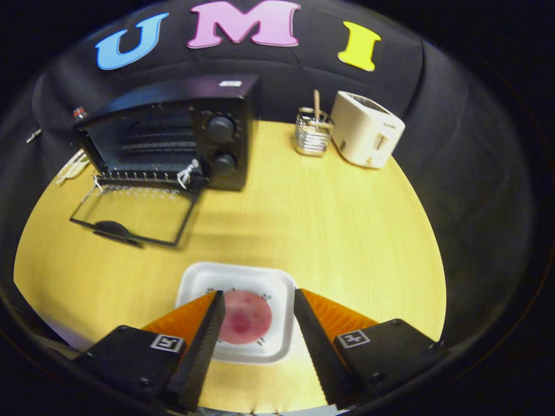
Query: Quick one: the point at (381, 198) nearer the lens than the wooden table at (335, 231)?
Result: no
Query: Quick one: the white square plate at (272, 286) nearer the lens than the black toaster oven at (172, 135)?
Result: yes
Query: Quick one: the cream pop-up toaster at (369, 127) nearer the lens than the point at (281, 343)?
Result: no
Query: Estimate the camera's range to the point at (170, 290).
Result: 20.8 cm
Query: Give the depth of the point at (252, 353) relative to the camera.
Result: 16.5 cm
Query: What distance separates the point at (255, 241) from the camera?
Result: 27.6 cm
